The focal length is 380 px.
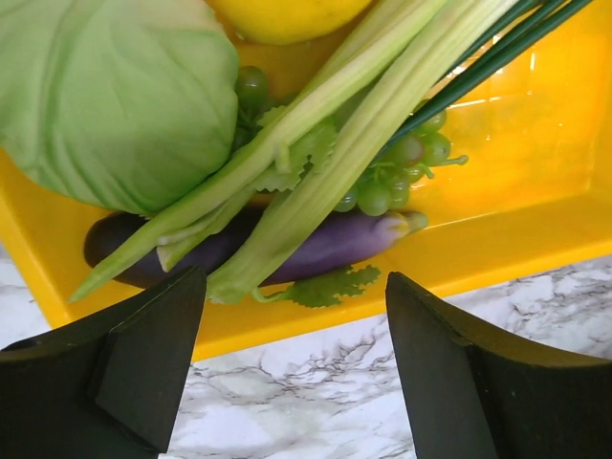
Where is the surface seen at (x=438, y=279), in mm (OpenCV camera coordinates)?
(76, 27, 219)

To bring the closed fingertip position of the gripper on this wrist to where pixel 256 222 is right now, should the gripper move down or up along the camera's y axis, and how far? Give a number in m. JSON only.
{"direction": "up", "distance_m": 0.025}

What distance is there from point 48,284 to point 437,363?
16.7 centimetres

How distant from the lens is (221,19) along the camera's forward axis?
0.166m

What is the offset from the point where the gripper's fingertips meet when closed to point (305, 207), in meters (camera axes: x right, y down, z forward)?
(0.005, -0.030, 0.013)

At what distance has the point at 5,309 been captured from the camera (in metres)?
0.235

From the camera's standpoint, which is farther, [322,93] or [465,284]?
[465,284]

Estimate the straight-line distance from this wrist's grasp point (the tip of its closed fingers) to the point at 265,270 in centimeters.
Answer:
2.1

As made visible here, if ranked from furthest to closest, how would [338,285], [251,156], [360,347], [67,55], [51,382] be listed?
[360,347] → [338,285] → [251,156] → [67,55] → [51,382]

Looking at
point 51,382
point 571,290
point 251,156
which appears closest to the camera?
point 51,382

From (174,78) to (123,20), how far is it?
21 mm

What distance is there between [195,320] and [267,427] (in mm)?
234

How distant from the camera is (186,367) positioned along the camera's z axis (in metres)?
0.131

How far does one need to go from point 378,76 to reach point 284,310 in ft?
0.422

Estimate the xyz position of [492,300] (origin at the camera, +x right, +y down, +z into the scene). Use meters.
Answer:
(0.157, 0.057, 0.317)

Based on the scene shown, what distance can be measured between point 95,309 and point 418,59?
0.631 feet

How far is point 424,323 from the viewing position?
0.100m

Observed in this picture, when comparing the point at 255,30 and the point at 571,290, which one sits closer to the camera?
the point at 255,30

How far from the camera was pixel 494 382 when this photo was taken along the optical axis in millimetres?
63

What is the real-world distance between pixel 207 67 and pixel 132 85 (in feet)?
0.091

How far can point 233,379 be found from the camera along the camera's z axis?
29.7cm

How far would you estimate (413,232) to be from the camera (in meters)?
0.252

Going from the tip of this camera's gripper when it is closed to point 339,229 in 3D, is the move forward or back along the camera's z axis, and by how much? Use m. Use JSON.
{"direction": "forward", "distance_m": 0.070}

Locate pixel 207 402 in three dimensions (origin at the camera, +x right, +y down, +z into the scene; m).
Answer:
(-0.082, 0.136, 0.302)

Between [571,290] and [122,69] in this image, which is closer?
[122,69]

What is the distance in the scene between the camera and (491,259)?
0.228 metres

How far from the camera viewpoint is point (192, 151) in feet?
0.469
